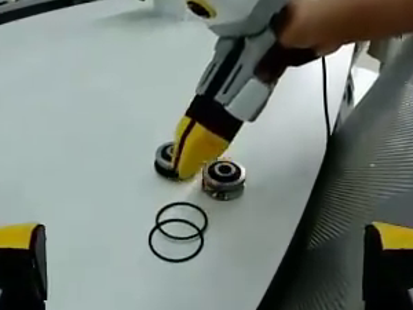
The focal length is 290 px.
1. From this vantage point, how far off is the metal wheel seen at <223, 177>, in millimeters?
around 269 mm
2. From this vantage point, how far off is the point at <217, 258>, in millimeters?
around 223 mm
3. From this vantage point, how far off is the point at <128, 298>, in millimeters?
around 190 mm
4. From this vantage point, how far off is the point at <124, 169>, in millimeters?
around 299 mm
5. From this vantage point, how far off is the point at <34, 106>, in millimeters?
around 388 mm
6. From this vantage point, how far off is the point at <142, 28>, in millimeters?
around 756 mm
